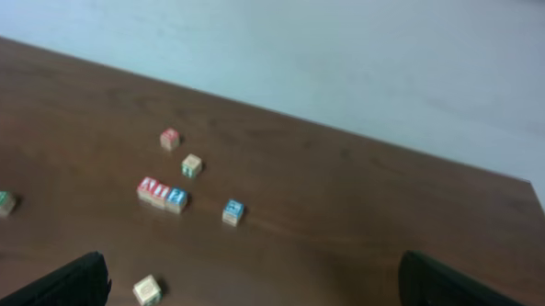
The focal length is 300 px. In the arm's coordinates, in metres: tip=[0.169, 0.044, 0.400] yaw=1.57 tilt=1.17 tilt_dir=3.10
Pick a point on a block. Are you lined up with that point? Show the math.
Block: at (145, 289)
Spot straight below the gripper: below the picture
Offset right in the picture ≈ -0.125 m
Offset up in the picture ≈ 0.124 m
Picture right, in the arm's axes = (cos(yaw), sin(yaw)) = (cos(1.57), sin(1.57)) = (0.001, 1.000)
Picture up, in the arm's axes = (-sin(yaw), cos(yaw)) = (-1.000, 0.001)
Move = offset right × picture right + offset up × picture up = -0.125 × (0.001, 1.000) + 0.124 × (-1.000, 0.001) = (-0.124, -0.125) m
Goal = tip + move = (0.169, 0.044) + (-0.124, -0.125) = (0.045, -0.081) m
Distance to move = √((-0.124)² + (-0.125)²) = 0.176 m
Lined up (within 0.02 m)? 0.176 ≥ 0.02, so no
